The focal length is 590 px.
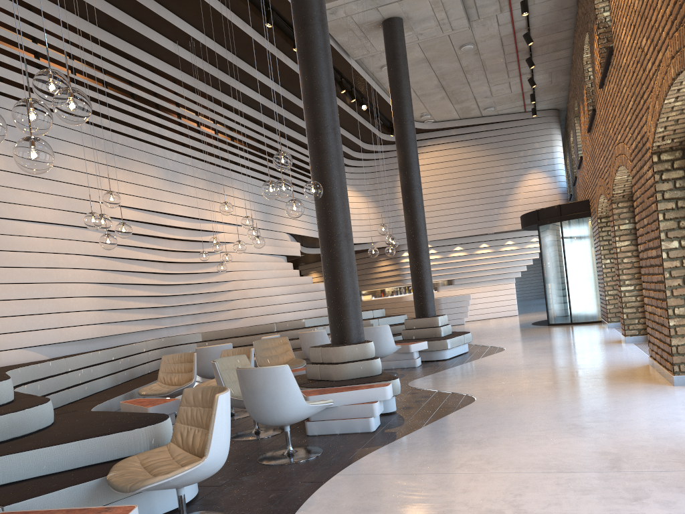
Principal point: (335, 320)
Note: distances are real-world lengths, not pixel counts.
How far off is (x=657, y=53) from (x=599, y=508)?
12.8 ft

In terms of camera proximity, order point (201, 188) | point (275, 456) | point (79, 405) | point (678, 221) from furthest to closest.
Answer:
1. point (201, 188)
2. point (79, 405)
3. point (678, 221)
4. point (275, 456)

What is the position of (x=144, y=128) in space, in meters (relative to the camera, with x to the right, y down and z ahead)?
(-2.92, -2.94, 9.03)

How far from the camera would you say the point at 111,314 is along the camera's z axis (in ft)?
27.0

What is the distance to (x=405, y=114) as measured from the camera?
10.4 meters

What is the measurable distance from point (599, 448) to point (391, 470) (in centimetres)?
139

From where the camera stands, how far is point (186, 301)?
10.6 meters

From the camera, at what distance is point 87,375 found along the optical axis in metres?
7.31

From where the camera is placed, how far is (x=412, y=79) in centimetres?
1384

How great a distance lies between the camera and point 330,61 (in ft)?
20.9

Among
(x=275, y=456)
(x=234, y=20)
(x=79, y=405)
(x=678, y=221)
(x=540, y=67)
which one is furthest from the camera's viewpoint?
(x=540, y=67)

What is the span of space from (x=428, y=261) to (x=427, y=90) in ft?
20.8

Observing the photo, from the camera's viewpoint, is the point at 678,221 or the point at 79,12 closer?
the point at 678,221

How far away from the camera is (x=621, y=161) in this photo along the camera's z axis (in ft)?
24.7

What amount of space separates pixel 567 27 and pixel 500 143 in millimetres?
5915

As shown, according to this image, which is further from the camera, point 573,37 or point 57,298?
point 573,37

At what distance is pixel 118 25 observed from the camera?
8.31 m

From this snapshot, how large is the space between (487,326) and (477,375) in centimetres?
896

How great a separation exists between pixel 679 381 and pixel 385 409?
279 cm

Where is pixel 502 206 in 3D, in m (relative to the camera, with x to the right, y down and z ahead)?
(5.09, -3.48, 17.96)

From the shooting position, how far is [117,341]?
342 inches

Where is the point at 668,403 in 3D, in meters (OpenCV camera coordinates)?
(2.80, 0.69, 4.95)

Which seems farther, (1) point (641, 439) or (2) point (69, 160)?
(2) point (69, 160)
